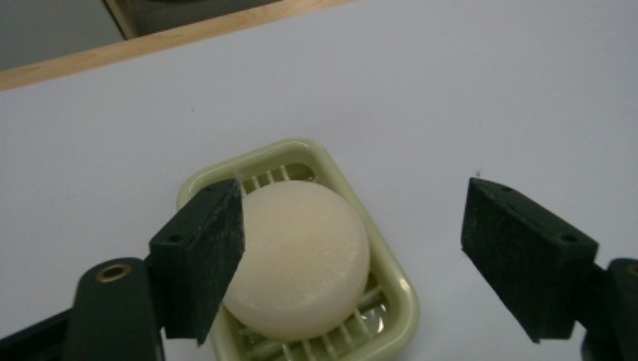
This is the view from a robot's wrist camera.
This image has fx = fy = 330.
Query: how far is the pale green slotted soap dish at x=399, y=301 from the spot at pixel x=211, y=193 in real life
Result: 94 millimetres
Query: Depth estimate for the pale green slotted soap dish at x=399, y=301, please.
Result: 139 millimetres
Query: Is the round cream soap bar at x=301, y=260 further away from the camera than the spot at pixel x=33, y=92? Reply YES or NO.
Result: NO
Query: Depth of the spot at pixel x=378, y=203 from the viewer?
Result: 200 millimetres
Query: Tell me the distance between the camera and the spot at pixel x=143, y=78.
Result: 271 millimetres
